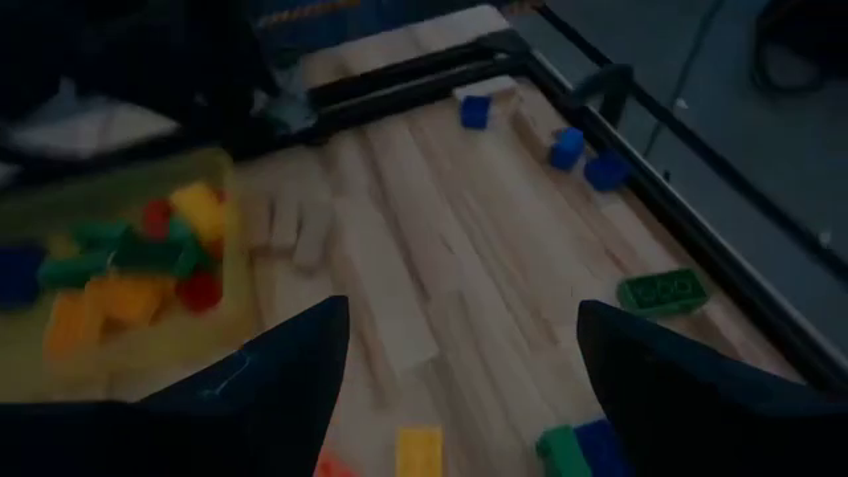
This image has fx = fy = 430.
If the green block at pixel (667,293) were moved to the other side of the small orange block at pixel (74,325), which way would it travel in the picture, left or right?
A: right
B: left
B
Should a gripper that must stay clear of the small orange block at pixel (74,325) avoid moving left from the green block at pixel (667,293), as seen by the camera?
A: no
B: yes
B
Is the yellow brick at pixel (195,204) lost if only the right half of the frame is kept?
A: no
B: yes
B
